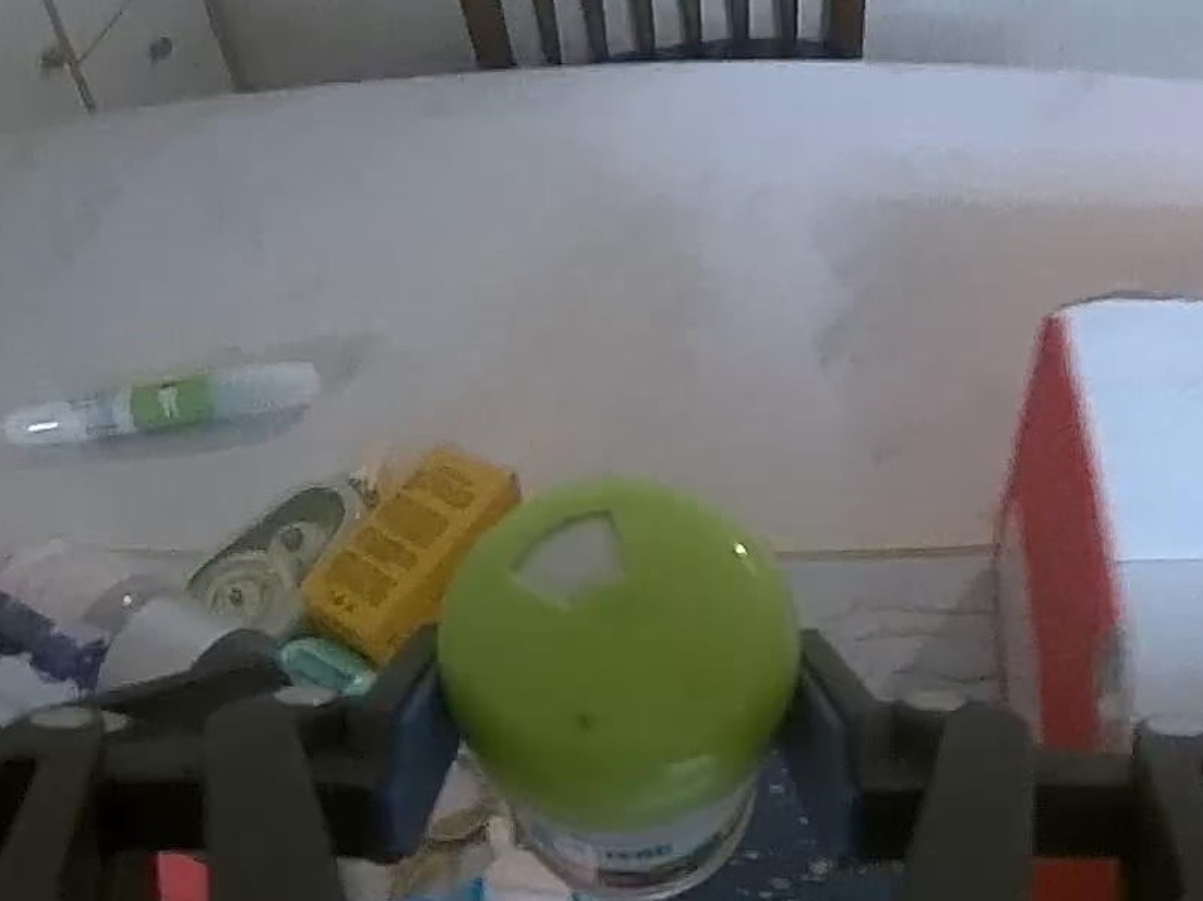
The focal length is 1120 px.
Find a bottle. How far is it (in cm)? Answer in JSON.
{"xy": [614, 672], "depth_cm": 11.6}
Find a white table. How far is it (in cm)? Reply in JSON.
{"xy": [651, 222], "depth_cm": 47.7}
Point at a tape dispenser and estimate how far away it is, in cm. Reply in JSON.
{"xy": [269, 558], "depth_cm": 35.9}
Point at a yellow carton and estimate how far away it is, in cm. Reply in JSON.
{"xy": [413, 529], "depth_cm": 34.0}
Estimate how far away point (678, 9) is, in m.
1.197
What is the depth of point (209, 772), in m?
0.082
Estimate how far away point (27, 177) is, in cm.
57.9
